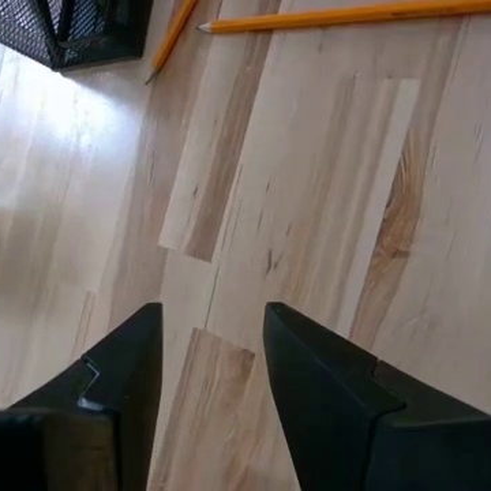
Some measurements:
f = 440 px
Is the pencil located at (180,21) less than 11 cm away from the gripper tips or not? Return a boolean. false
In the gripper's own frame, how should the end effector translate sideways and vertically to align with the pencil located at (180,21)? left 1.2 cm, up 9.9 cm
